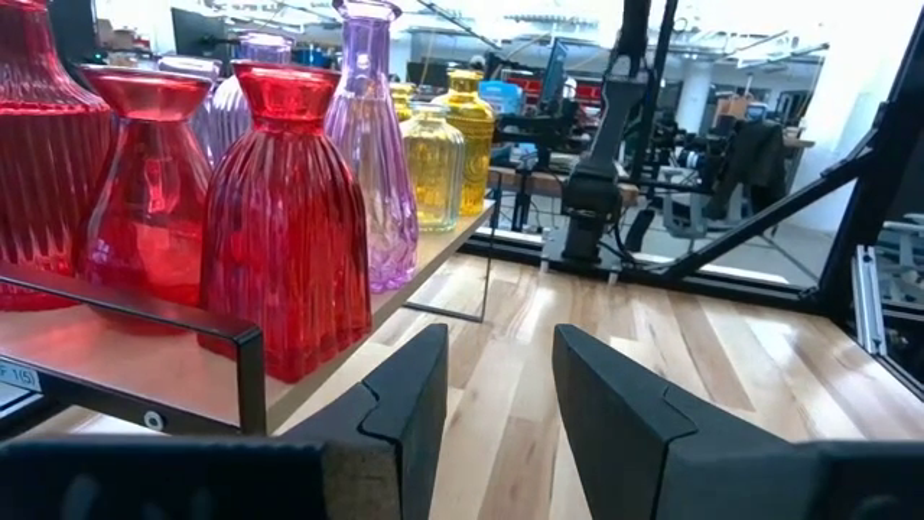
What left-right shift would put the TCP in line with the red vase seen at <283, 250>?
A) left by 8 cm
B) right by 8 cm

A

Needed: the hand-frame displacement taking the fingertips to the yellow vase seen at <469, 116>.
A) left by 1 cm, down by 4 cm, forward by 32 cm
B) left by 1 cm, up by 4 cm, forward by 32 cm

B

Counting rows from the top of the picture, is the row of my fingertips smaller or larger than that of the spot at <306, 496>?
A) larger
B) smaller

B

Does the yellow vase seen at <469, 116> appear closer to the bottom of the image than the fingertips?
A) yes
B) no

B

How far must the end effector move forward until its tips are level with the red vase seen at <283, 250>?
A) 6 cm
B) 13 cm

A

